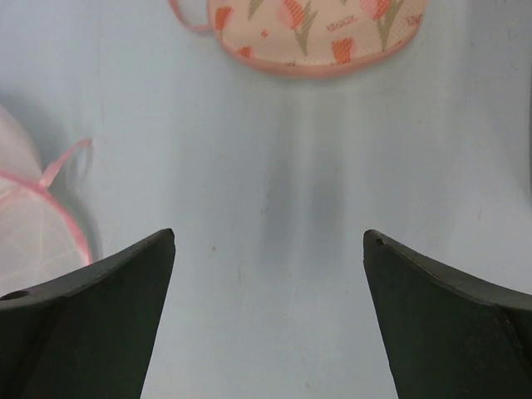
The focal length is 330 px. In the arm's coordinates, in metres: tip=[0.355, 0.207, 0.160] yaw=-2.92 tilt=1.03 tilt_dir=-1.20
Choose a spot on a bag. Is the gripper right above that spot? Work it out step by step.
Bag: at (288, 37)
Where the gripper would land: (310, 240)
Offset right in the picture ≈ -0.004 m
Offset up in the picture ≈ 0.156 m
Picture right, in the arm's axes = (cos(yaw), sin(yaw)) = (cos(-2.92), sin(-2.92)) = (-0.976, -0.220)
Picture up, in the arm's axes = (-sin(yaw), cos(yaw)) = (0.220, -0.976)
Move = offset right · picture right + offset up · picture up = -0.004 · (-0.976, -0.220) + 0.156 · (0.220, -0.976) = (0.038, -0.151) m
Target = tip + move = (0.355, 0.207) + (0.038, -0.151) = (0.393, 0.056) m
Distance to move = √(0.038² + (-0.151)²) = 0.156 m
Lined up (within 0.02 m)? 0.156 ≥ 0.02, so no
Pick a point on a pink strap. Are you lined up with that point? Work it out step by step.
Pink strap: at (52, 169)
Where the gripper would land: (310, 240)
Offset right in the picture ≈ -0.236 m
Offset up in the picture ≈ 0.068 m
Picture right, in the arm's axes = (cos(yaw), sin(yaw)) = (cos(-2.92), sin(-2.92)) = (-0.976, -0.220)
Picture up, in the arm's axes = (-sin(yaw), cos(yaw)) = (0.220, -0.976)
Move = offset right · picture right + offset up · picture up = -0.236 · (-0.976, -0.220) + 0.068 · (0.220, -0.976) = (0.245, -0.014) m
Target = tip + move = (0.355, 0.207) + (0.245, -0.014) = (0.600, 0.193) m
Distance to move = √(0.245² + (-0.014)²) = 0.245 m
Lined up (within 0.02 m)? 0.245 ≥ 0.02, so no
